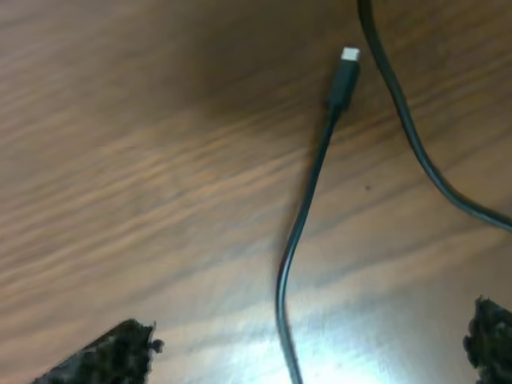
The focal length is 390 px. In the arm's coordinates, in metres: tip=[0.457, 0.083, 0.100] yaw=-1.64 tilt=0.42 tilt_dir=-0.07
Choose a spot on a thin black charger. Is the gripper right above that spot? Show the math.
Thin black charger: at (298, 237)
Spot straight below the gripper: (297, 269)
Offset right in the image ≈ 0.002 m
Offset up in the image ≈ 0.017 m
Image right, in the arm's axes = (cos(yaw), sin(yaw)) = (cos(-1.64), sin(-1.64)) = (-0.069, -0.998)
Image up, in the arm's axes = (-sin(yaw), cos(yaw)) = (0.998, -0.069)
Move = offset right * image right + offset up * image up = 0.002 * (-0.069, -0.998) + 0.017 * (0.998, -0.069) = (0.017, -0.003) m
Goal = tip + move = (0.457, 0.083) + (0.017, -0.003) = (0.474, 0.080) m
Length of the move = sqrt(0.017^2 + (-0.003)^2) = 0.017 m
Lined up (within 0.02 m)? 0.017 < 0.02, so yes
